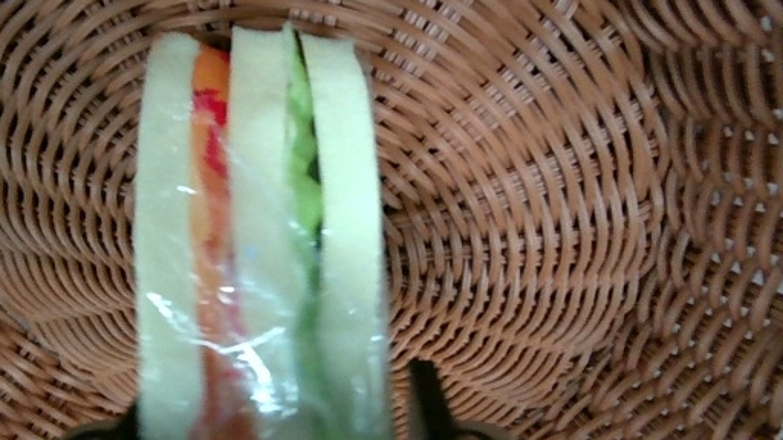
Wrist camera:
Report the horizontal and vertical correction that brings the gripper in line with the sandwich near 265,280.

0.2 in to the left / 1.7 in up

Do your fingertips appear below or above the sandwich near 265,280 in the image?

below

